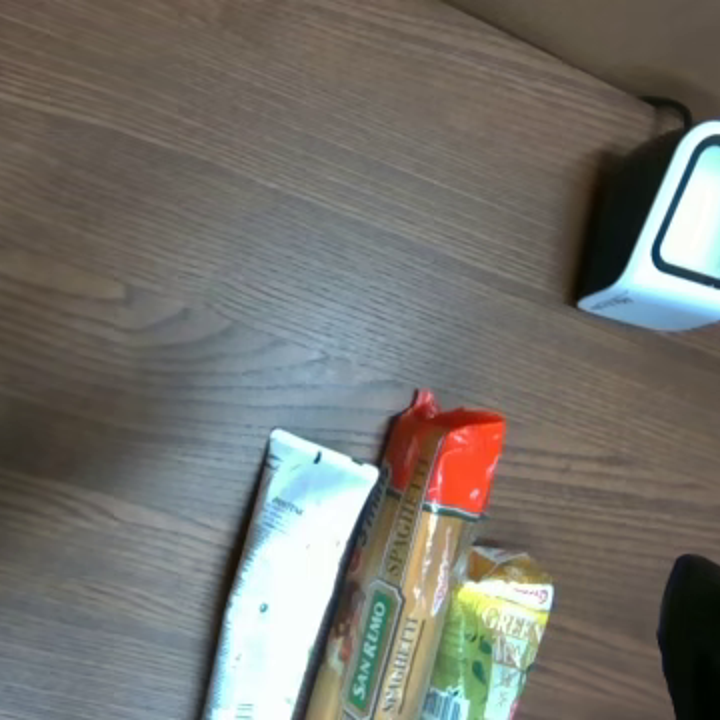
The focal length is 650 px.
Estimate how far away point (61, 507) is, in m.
0.38
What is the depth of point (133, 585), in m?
0.39
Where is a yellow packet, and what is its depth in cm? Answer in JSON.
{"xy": [499, 611], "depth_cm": 41.4}
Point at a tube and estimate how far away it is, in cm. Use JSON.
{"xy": [317, 487], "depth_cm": 37.8}
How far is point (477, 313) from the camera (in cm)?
44.4
